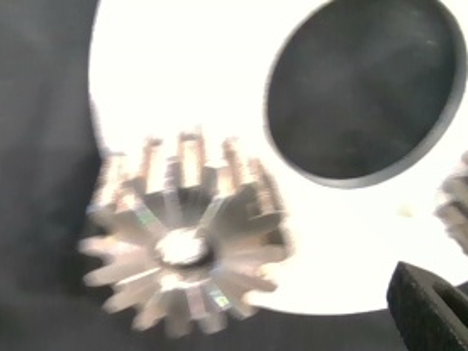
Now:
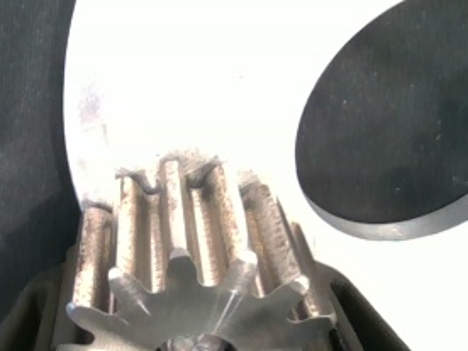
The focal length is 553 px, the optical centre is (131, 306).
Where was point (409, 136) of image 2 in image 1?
[354, 105]
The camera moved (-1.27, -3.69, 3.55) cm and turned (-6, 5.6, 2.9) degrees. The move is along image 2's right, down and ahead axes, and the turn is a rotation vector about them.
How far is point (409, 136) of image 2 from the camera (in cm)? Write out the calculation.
Same point in image 1: (354, 105)
Lens distortion: small
With the camera's turn undone = (354, 105) rotated by (6, -5.6, -2.9) degrees = (290, 35)
Shift in x = 290 - 409 = -119 px
Pixels from centre = 290 - 131 = 159 px
Depth = (focal length · move right - pixels from centre · move ahead) / shift = (553 · (-1.27) - 159 · 3.55) / (-119) = (-702.31 - 564.45) / (-119) = -1266.76 / (-119) = 10.6 cm
